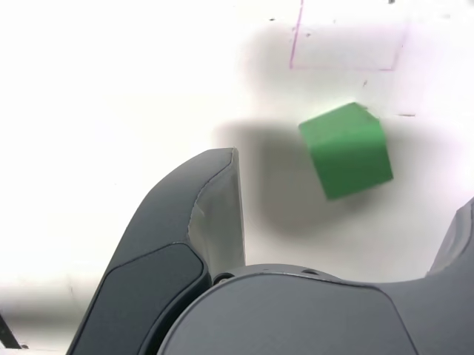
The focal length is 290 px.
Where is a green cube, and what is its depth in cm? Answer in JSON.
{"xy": [344, 138], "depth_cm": 15.8}
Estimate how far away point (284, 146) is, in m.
0.202
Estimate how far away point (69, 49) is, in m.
0.177
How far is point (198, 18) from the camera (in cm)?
16.5
